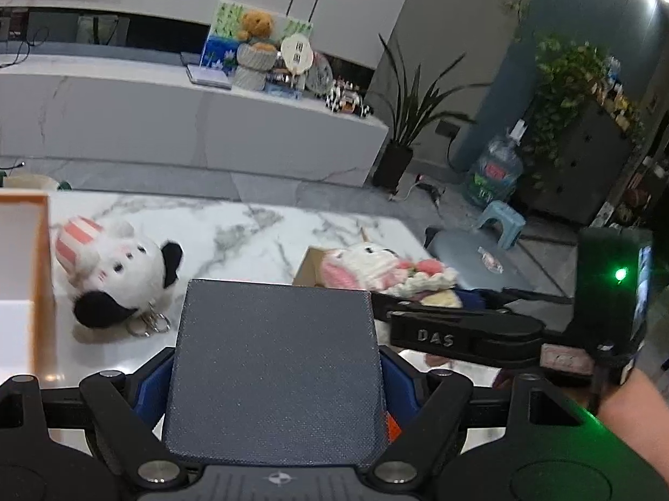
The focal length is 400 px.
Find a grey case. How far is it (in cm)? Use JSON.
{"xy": [277, 369], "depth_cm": 12.2}
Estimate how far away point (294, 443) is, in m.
0.11
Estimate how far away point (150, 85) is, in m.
1.19
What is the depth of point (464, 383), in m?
0.09
